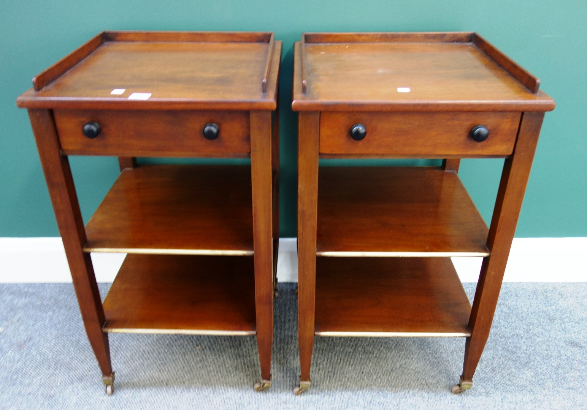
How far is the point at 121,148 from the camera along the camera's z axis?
103cm

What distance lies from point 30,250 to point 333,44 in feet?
4.26

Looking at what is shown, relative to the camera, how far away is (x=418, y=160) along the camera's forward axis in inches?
62.1

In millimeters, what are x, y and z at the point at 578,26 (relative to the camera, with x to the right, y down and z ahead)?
(832, -522, 1381)

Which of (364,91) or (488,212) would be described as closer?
(364,91)

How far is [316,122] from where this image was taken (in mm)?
979

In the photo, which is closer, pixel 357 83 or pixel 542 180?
pixel 357 83

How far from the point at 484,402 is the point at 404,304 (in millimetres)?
364

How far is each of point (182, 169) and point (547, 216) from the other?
129 cm

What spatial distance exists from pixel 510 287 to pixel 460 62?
97cm

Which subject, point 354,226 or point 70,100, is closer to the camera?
point 70,100

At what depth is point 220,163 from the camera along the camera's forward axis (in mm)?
1578

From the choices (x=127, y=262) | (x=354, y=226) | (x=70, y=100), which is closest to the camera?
(x=70, y=100)

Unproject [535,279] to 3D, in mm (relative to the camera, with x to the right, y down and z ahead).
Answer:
(919, 283, 1796)

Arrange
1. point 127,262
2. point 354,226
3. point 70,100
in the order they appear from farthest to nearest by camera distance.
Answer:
1. point 127,262
2. point 354,226
3. point 70,100

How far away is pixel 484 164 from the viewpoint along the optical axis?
5.20 feet

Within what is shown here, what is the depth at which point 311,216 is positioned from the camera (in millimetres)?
1095

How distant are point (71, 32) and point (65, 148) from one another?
1.77 ft

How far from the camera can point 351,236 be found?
121cm

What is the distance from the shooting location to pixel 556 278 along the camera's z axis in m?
1.79

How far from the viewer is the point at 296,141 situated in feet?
4.99

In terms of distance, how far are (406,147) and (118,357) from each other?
1.11m

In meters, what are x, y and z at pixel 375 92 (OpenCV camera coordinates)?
(0.18, -0.24, 1.01)
